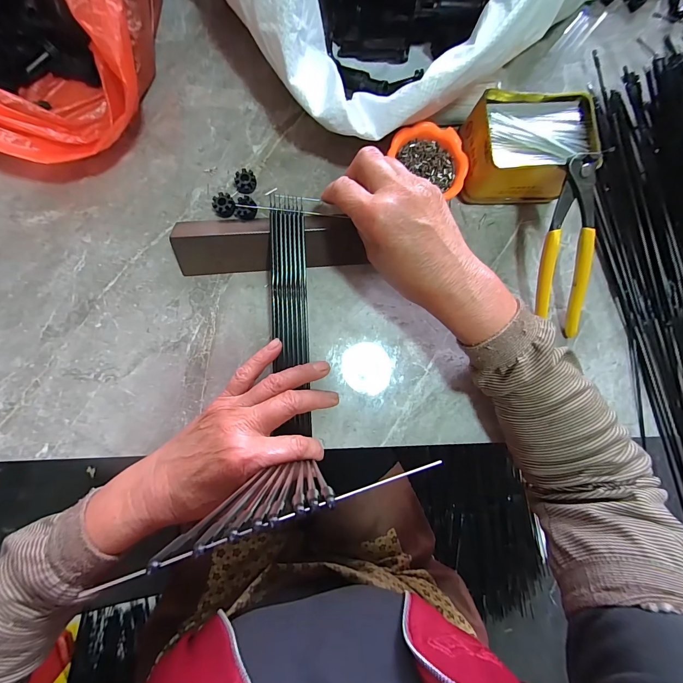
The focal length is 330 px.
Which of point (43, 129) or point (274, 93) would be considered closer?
point (43, 129)

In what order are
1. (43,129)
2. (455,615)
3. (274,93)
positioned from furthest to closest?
(455,615)
(274,93)
(43,129)

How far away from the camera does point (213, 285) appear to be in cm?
30.2

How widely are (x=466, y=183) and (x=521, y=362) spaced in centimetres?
18.9

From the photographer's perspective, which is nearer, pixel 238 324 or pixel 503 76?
pixel 238 324

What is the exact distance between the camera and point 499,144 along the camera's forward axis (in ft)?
1.040

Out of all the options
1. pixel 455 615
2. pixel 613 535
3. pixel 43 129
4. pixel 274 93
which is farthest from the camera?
pixel 455 615

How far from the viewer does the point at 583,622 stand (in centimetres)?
21.3

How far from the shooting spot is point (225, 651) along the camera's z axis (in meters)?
0.238

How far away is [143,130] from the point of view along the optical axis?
1.011 ft

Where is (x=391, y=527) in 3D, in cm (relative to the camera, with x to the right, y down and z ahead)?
(6.8, 25.2, 45.0)

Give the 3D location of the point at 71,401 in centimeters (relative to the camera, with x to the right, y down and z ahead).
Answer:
(-22.8, 5.0, 28.0)

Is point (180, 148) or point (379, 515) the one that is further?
point (379, 515)

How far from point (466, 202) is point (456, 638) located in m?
0.368

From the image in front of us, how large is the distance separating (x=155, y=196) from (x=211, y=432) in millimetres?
221

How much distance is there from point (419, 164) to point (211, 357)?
27.6 centimetres

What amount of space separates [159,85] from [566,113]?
0.389 m

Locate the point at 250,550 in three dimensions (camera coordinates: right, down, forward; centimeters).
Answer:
(-11.9, 27.2, 43.2)

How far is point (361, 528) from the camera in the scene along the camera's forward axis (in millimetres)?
442

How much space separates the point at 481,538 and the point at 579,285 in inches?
38.50

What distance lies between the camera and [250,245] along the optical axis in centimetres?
30.1

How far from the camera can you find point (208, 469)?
0.231 metres

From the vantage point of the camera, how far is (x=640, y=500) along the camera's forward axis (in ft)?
0.769
